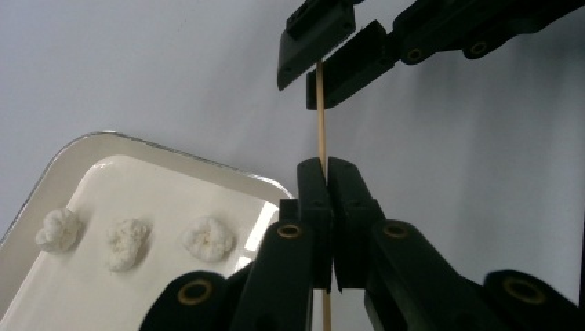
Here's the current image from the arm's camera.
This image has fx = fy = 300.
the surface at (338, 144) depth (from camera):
7 in
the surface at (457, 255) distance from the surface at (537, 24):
4 in
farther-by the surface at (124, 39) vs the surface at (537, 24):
4 in
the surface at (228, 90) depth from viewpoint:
8 in
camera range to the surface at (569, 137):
7 in
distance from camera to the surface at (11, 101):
8 in
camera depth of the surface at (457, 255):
6 in
